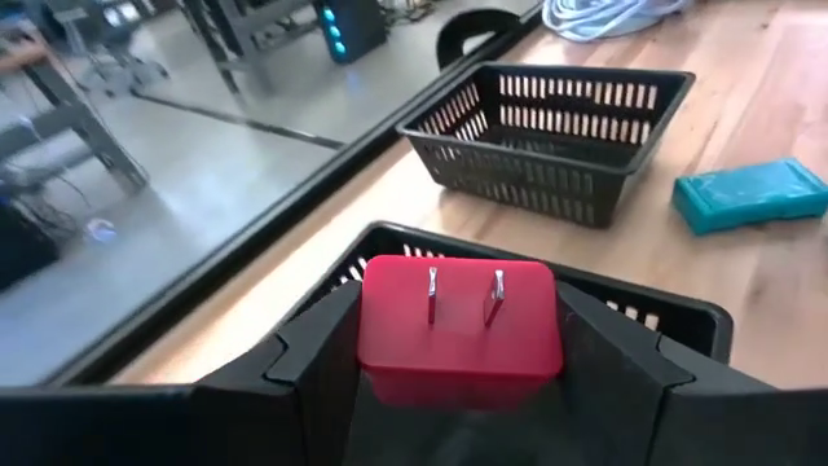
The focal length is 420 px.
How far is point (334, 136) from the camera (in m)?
2.476
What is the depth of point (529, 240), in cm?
25.8
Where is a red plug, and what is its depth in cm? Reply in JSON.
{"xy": [461, 350], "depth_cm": 8.9}
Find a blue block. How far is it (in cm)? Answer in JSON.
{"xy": [726, 199], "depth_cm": 22.0}
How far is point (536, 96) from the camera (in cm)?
31.6
